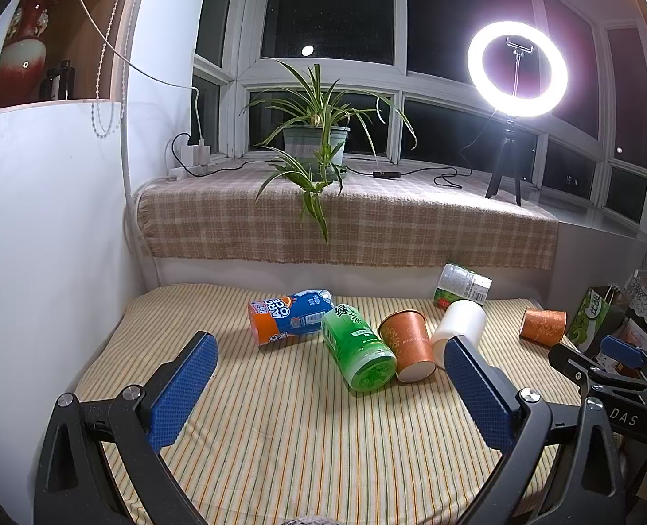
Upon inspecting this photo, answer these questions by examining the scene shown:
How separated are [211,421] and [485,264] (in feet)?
1.822

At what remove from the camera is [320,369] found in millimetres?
344

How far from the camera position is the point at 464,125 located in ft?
3.437

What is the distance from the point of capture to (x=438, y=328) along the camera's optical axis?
347 mm

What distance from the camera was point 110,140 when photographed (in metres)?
0.345

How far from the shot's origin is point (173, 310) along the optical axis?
0.426m

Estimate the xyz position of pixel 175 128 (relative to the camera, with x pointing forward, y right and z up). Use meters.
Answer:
(0.561, -0.378, 0.340)

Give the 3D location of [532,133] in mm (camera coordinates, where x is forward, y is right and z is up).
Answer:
(1033, 1138, 704)

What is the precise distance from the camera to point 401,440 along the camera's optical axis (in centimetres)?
24.6

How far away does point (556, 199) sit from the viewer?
3.750 ft

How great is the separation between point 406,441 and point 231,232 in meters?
0.418

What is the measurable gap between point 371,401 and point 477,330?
17.6cm

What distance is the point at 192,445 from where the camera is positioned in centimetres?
21.9

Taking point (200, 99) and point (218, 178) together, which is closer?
point (218, 178)

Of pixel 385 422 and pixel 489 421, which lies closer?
pixel 489 421

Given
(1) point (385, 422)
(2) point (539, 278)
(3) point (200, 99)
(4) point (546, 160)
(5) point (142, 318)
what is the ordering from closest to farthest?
(1) point (385, 422), (5) point (142, 318), (2) point (539, 278), (3) point (200, 99), (4) point (546, 160)

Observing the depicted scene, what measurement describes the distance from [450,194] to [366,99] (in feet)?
2.552

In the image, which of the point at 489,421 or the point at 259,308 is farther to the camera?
the point at 259,308

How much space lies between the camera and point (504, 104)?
440mm

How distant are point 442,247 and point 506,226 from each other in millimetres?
154

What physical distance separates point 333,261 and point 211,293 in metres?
0.240

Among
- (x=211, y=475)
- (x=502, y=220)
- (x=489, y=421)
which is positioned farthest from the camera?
(x=502, y=220)

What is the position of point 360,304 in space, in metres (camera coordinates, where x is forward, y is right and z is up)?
(0.485, 0.067, -0.075)
